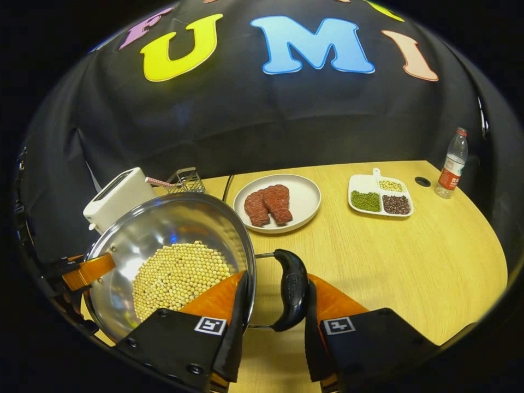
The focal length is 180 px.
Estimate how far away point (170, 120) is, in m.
0.49
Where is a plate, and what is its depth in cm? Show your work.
Pixel: (305, 192)
Opposite edges: (233, 203), (319, 203)
Apparent span = 319 - 233 = 86 px
Physical span ≈ 20.6 cm
Distance = focal length * physical span / apparent span = 180 * 20.6 / 86 = 43.1 cm
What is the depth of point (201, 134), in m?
0.53
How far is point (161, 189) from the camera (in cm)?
62.8
